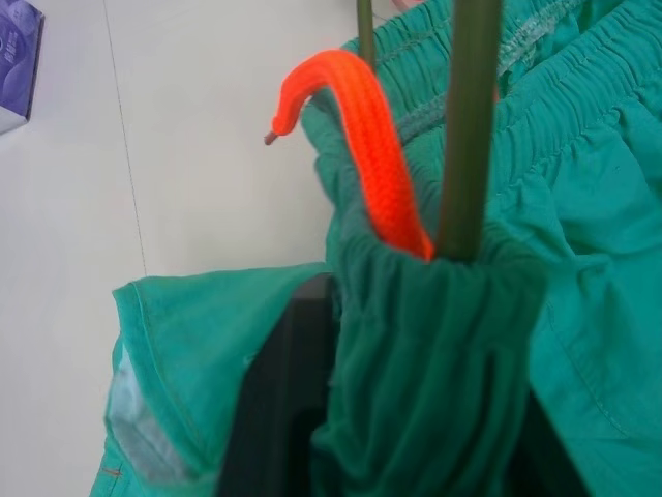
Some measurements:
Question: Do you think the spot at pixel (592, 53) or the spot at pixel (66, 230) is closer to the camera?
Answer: the spot at pixel (592, 53)

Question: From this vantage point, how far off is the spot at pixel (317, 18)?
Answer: 238 mm

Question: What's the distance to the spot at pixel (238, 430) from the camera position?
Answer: 60 mm

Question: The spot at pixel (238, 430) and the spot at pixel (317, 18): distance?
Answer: 243 mm

